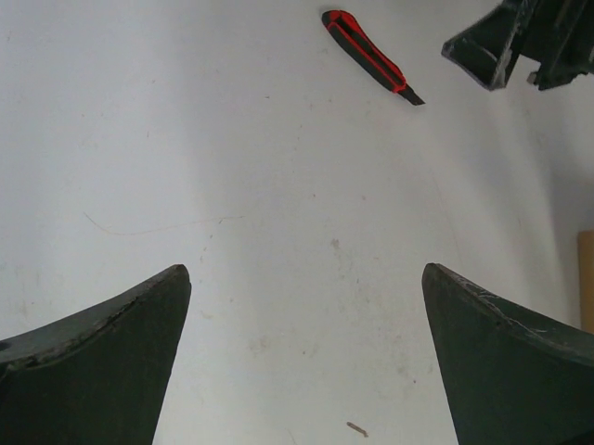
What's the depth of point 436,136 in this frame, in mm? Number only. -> 551
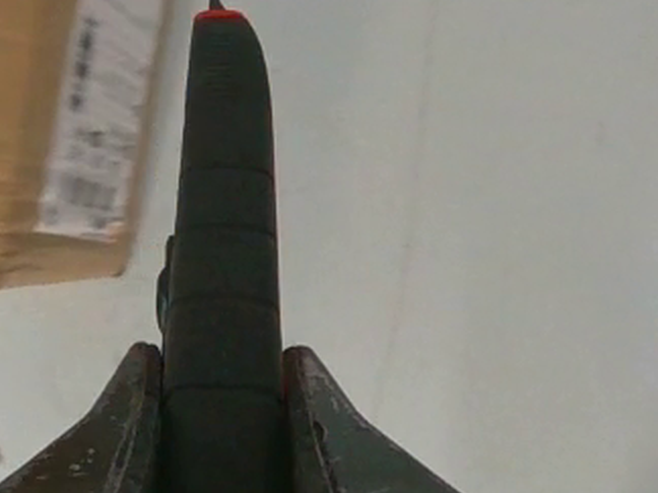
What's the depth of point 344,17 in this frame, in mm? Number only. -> 363
